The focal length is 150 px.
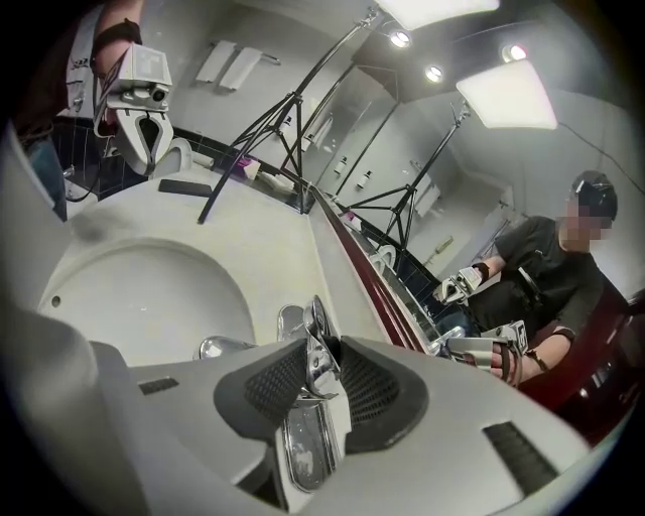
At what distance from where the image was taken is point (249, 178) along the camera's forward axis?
0.792 metres

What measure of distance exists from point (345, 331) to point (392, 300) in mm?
109

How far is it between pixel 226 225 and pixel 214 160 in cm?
99.8

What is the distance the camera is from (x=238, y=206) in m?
0.461

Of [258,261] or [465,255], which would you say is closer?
[258,261]

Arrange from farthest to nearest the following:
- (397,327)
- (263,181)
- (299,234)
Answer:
1. (263,181)
2. (299,234)
3. (397,327)

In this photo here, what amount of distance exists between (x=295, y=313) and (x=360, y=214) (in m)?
1.411

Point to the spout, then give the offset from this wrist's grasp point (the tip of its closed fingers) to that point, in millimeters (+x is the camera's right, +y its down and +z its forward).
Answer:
(216, 347), offset (-69, 7, -22)

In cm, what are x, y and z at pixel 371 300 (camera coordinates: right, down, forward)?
(7.6, 6.5, 24.0)

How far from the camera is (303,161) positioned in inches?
45.14

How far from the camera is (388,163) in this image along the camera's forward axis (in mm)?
1171

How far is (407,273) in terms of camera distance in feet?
5.449

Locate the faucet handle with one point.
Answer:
(314, 339)

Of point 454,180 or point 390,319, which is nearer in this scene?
point 390,319

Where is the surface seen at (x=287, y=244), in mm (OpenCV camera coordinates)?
(-113, -50, 451)

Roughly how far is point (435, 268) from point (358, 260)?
5.036 feet

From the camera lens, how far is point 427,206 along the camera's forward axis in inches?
55.07

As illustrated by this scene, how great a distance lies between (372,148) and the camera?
1095 mm

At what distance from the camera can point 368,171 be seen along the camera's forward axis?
3.852 feet
